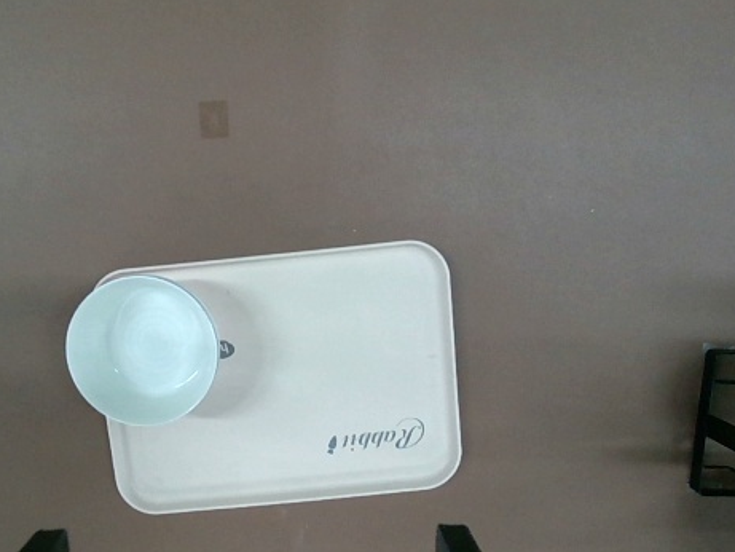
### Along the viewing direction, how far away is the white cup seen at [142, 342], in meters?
0.521 m or so.

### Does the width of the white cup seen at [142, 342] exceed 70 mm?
yes

